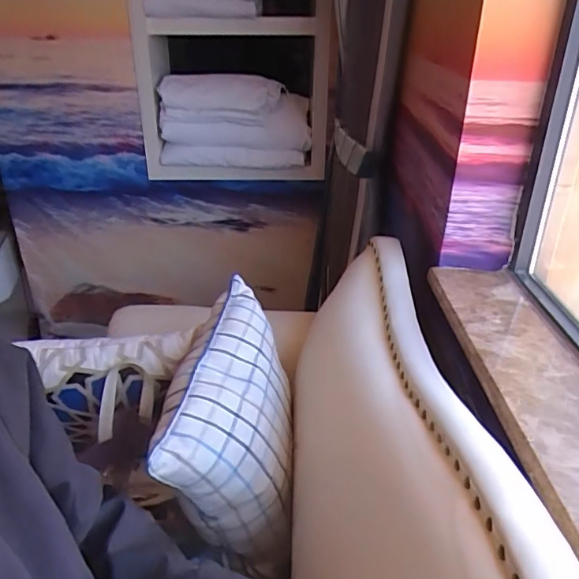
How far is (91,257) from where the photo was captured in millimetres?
1894

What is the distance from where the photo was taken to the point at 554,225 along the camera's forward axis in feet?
3.223

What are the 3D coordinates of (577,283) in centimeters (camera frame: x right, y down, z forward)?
(60.3, -1.2, 108.5)

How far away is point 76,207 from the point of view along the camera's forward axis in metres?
1.824

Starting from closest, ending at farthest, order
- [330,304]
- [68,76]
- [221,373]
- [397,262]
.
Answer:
[221,373] < [397,262] < [330,304] < [68,76]

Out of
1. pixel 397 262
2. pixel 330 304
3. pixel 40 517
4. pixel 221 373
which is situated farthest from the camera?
pixel 330 304

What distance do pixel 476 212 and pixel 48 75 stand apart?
144.5 cm

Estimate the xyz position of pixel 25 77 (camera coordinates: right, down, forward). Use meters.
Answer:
(-0.855, -0.686, 1.681)

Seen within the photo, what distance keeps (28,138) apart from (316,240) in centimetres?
103.1

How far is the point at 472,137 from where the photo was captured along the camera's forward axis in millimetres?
938

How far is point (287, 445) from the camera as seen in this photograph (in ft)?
3.192

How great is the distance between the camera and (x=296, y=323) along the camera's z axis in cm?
135.2

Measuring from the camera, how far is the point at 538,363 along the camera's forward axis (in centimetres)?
77.5

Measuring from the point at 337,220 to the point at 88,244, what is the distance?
89.9cm

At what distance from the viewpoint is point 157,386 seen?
3.334ft

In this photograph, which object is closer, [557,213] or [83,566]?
[83,566]

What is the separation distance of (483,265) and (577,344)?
258 mm

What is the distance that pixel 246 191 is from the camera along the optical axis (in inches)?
71.11

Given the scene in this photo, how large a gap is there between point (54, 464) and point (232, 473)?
51.2 centimetres

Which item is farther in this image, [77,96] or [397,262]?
[77,96]

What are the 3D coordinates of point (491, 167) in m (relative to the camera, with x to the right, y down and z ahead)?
(0.375, -0.227, 0.966)

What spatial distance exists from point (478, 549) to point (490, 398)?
262 mm

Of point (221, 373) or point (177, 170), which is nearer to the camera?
point (221, 373)
